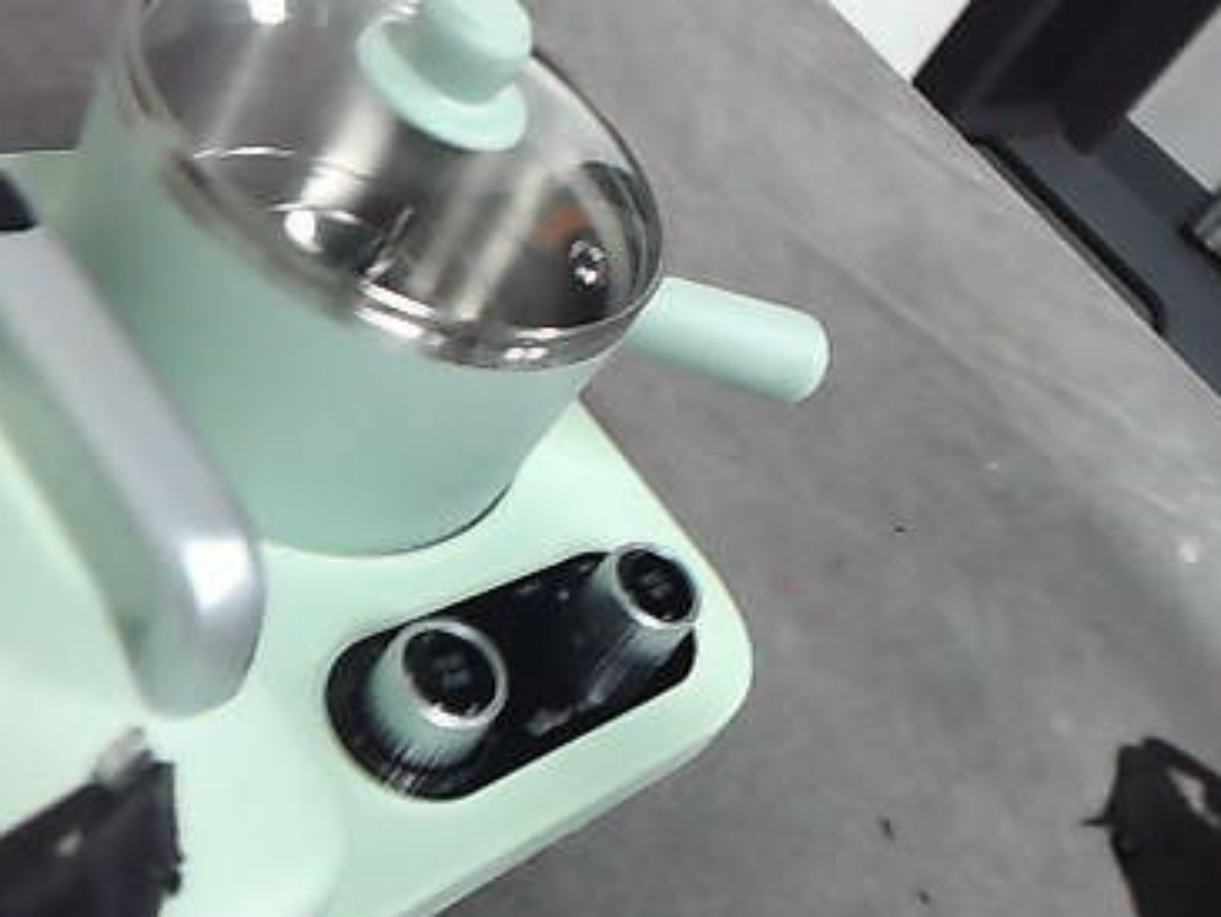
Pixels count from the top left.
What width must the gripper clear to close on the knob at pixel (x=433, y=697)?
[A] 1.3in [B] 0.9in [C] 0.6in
A
